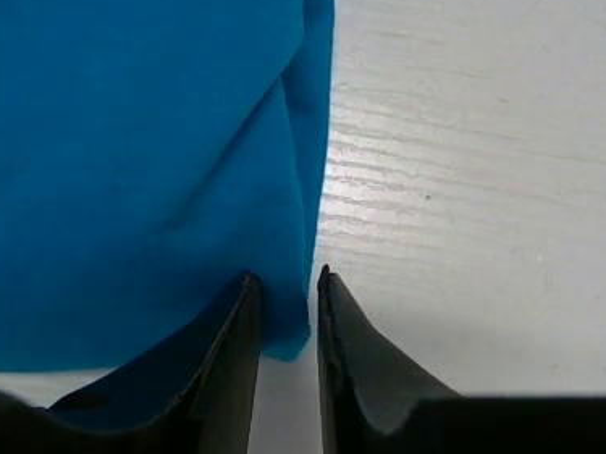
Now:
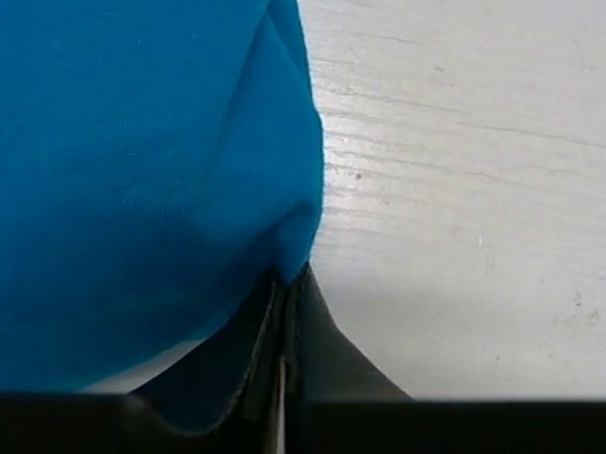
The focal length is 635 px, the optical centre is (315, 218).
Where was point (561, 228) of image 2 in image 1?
out of view
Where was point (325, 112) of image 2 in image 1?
[400, 139]
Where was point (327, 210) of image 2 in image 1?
[398, 228]
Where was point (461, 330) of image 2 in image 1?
[520, 340]
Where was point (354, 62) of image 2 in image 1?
[425, 94]
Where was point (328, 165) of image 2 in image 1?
[400, 187]
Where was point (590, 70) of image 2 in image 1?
out of view
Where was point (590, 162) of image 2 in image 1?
out of view
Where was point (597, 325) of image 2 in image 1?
out of view
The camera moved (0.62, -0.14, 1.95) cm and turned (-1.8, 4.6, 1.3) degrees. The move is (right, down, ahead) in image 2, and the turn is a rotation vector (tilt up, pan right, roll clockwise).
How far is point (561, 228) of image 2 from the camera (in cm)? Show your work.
Match in image 1: out of view, so can't triangulate
Depth by eye ≈ 18.0 cm
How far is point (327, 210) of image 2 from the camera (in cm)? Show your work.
Match in image 1: (398, 228)
Lens distortion: small
Corrected for the turn = (398, 228) rotated by (1.8, -4.6, -1.3) degrees = (347, 207)
Parallax in x = 347 − 327 = 20 px
Pixels from centre = 347 − 315 = 32 px
Depth = (focal length × move right − pixels from centre × move ahead) ÷ parallax = (635 × 0.62 − 32 × 1.95) ÷ 20 = (393.7 − 62.4) ÷ 20 = 331.3 ÷ 20 = 16.6 cm
